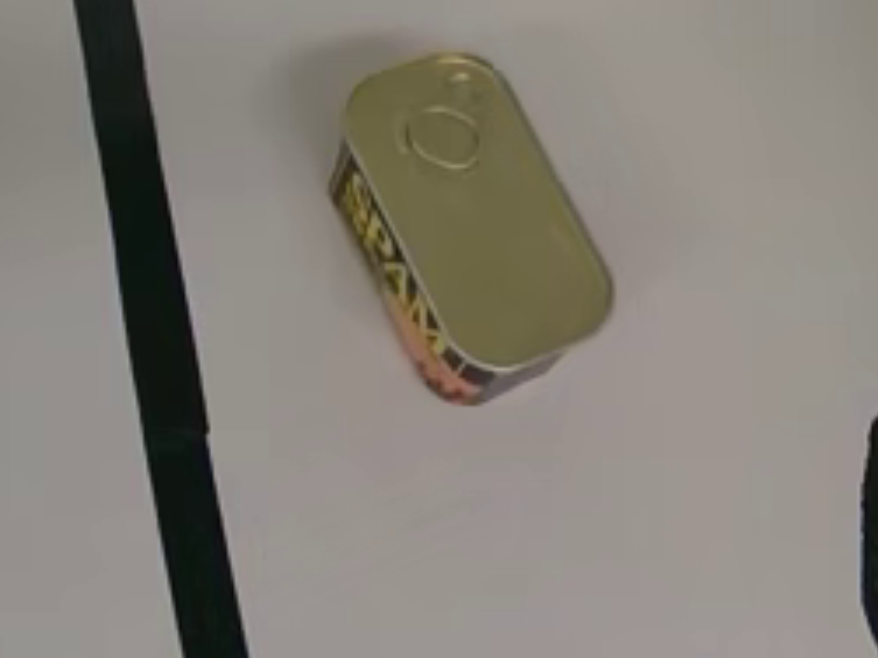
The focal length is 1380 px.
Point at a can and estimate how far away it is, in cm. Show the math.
Location: (487, 271)
Opposite edges: (386, 70), (538, 373)
Span in the image = √((538 − 386)² + (373 − 70)²) = 339 px
True span ≈ 10.4 cm
Distance from the camera = focal length × true span / span in the image = 1380 × 10.4 / 339 = 42.3 cm
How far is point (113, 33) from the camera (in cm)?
45.0
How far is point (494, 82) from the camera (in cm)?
42.5
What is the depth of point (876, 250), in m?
0.50
